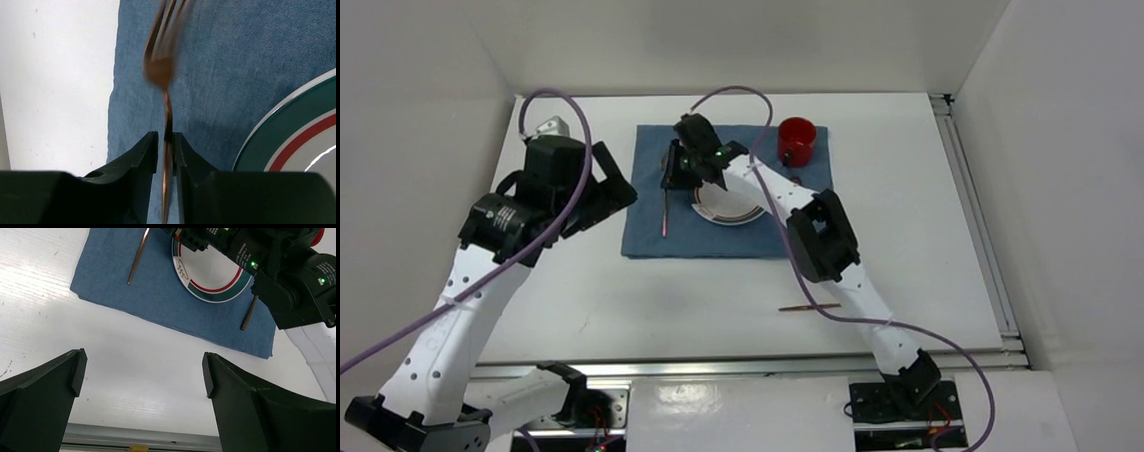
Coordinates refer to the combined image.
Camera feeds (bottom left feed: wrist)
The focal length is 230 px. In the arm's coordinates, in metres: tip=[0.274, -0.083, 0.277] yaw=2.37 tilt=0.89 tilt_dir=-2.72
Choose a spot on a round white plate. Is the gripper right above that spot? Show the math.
Round white plate: at (217, 296)
Spot straight below the gripper: (85, 329)
Offset right in the image ≈ 0.258 m
Offset up in the image ≈ 0.061 m
Image right, in the arm's axes = (cos(yaw), sin(yaw)) = (cos(2.37), sin(2.37)) = (-0.717, 0.697)
Image up, in the arm's axes = (-sin(yaw), cos(yaw)) = (-0.697, -0.717)
Move = offset right · image right + offset up · image up = 0.258 · (-0.717, 0.697) + 0.061 · (-0.697, -0.717) = (-0.228, 0.136) m
New position = tip + move = (0.274, -0.083) + (-0.228, 0.136) = (0.046, 0.053) m
Distance to move = √((-0.228)² + 0.136²) = 0.265 m
Lined up (within 0.02 m)? 0.265 ≥ 0.02, so no
